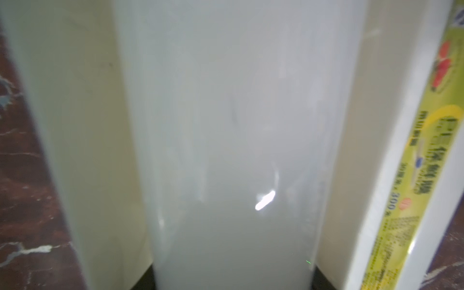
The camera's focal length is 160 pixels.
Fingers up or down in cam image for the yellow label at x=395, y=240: down
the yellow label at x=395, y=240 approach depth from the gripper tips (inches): 0.2
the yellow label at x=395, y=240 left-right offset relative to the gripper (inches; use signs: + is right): 4.2
